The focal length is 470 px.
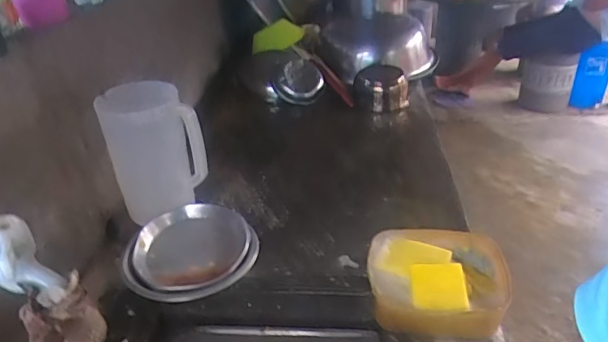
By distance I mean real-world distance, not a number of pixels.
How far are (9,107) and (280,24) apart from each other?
4.013 ft

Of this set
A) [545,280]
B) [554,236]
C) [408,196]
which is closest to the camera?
[408,196]

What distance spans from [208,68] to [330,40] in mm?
419

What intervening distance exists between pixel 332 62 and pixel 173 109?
0.87 meters

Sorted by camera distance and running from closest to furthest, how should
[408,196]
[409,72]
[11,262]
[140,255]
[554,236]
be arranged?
1. [11,262]
2. [140,255]
3. [408,196]
4. [409,72]
5. [554,236]

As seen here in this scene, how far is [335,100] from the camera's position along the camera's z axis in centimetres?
139.8

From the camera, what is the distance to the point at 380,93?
1331 millimetres

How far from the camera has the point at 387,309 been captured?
0.67m

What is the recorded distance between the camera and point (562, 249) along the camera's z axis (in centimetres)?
186.6

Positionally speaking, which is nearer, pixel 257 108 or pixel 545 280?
pixel 257 108

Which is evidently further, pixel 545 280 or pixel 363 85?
pixel 545 280

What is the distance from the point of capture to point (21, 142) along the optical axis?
0.69 meters

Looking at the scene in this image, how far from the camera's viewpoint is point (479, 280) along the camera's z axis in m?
0.70

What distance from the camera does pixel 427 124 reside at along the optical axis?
128.1cm

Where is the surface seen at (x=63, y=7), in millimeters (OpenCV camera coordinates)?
(-419, -284, 818)

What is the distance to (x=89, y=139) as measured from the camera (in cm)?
85.9

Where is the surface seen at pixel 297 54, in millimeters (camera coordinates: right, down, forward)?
(-23, -392, 1581)

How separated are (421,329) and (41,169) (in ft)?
2.05

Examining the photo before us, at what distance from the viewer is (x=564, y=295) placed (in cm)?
169.0

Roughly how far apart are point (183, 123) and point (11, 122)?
26.5 centimetres

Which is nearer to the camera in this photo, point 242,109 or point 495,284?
point 495,284

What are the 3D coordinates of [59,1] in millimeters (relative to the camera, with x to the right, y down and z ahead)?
(-421, -293, 810)

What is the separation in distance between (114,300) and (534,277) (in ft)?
4.93
